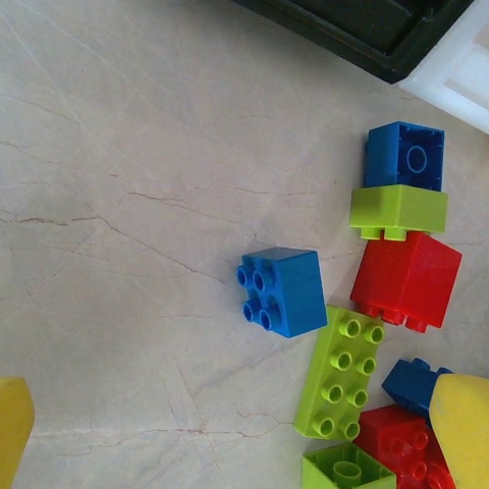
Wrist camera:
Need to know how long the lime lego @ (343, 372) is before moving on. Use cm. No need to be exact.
About 6 centimeters.

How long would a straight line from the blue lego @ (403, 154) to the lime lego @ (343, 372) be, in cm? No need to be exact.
About 11 centimeters.

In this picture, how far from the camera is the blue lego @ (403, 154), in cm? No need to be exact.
About 19 centimeters.

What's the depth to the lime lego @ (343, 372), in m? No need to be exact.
About 0.19 meters.

